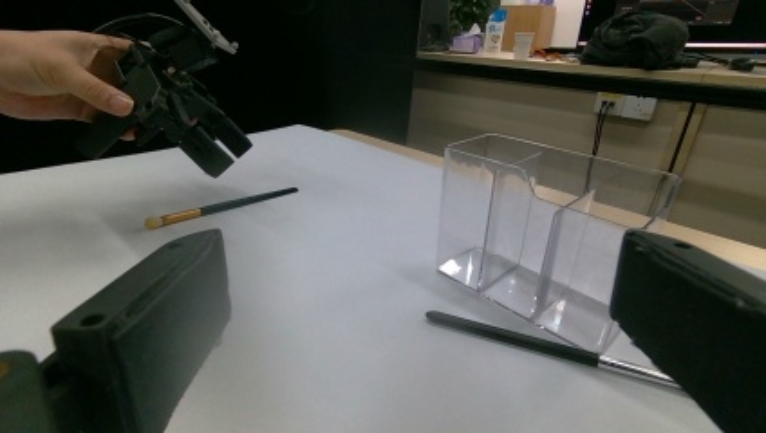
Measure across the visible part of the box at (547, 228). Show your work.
True size: about 11.3 cm
Endpoints: (527, 317), (566, 152)
Size in pixels = sqrt((566 - 527)^2 + (317 - 152)^2) = 170 px
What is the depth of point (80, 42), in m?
0.30
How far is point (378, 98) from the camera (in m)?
1.51
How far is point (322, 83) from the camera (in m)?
1.60
